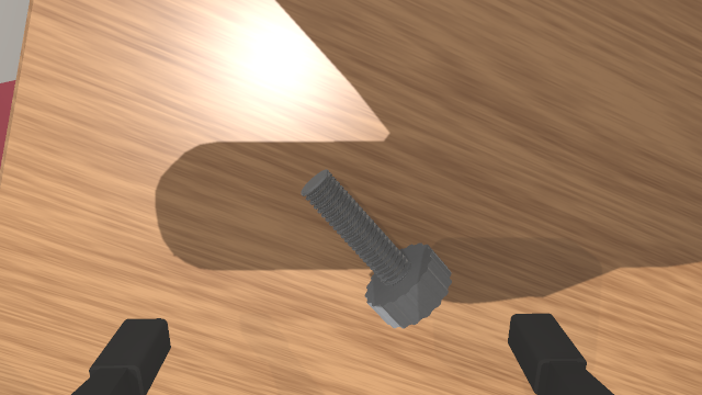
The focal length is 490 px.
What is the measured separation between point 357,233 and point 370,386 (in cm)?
6.8

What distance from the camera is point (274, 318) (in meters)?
0.158

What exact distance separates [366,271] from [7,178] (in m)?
0.108

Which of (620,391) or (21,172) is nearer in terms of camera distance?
(21,172)

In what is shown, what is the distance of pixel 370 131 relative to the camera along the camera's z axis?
136 millimetres

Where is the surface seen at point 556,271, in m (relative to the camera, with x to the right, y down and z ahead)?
(0.065, 0.023, 0.153)

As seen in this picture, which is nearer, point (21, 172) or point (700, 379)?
point (21, 172)

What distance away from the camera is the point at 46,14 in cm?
12.4

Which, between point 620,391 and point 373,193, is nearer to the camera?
point 373,193

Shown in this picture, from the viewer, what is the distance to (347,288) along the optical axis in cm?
15.4

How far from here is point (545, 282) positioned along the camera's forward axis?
15.5 centimetres

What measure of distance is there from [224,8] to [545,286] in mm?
126

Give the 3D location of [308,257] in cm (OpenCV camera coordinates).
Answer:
(-1.3, 1.8, 15.0)

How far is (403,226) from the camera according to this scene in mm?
147

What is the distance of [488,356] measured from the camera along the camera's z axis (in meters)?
0.164

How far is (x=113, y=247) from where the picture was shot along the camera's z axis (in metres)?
0.147
